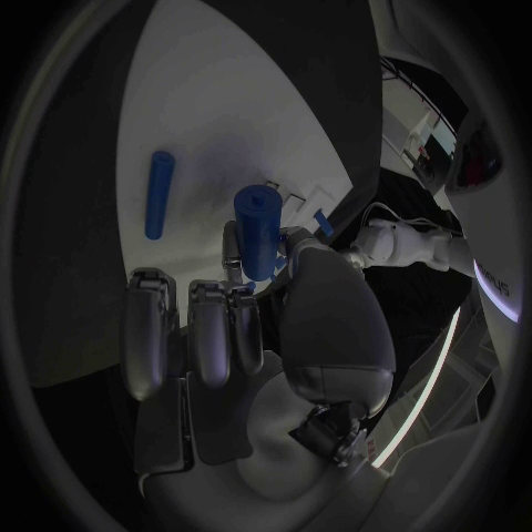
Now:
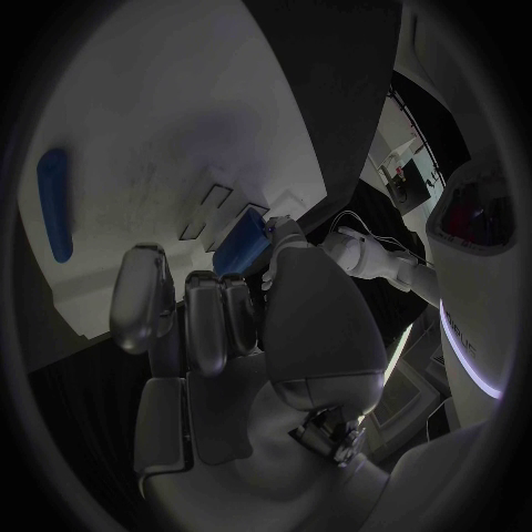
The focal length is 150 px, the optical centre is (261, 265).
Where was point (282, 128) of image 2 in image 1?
[304, 132]
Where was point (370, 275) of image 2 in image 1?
[407, 261]
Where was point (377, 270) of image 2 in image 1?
[413, 255]
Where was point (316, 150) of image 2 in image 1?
[334, 145]
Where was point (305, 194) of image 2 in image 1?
[332, 188]
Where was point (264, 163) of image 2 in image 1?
[295, 162]
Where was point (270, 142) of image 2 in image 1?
[298, 145]
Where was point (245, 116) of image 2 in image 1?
[279, 129]
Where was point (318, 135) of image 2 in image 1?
[333, 132]
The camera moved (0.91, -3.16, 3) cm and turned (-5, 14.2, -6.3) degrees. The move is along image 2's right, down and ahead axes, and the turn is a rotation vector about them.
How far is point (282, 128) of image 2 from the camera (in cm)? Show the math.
Match in image 1: (304, 132)
Lens distortion: too large to triangulate
Depth ~ 9.0 cm
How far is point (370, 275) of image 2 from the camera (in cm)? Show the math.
Match in image 1: (407, 261)
Lens distortion: too large to triangulate
Depth ~ 41.1 cm
